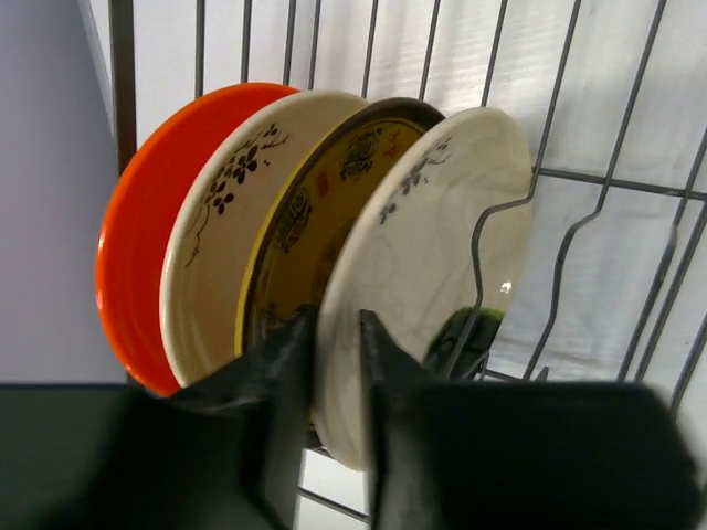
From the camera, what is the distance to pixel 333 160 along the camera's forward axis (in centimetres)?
14.8

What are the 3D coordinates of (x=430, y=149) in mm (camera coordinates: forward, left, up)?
(137, -24, 38)

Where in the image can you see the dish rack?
(619,188)

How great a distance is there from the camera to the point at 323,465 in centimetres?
32.3

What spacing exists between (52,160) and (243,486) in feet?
1.080

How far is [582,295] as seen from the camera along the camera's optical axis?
0.738ft

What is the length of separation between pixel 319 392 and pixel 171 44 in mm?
257

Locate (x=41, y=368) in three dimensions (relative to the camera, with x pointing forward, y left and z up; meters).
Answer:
(0.300, 0.218, -0.069)

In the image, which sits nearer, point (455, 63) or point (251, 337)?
point (251, 337)

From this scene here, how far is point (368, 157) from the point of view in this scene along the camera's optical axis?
0.162 metres

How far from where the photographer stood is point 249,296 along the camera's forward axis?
0.137 metres

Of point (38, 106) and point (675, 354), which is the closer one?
point (675, 354)

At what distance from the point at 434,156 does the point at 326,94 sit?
51 mm

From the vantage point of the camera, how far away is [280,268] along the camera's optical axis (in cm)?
14.8

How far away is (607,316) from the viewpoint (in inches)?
8.78

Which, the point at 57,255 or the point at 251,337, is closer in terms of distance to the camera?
the point at 251,337

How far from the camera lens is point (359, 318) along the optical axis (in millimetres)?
132

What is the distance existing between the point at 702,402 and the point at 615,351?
0.153ft
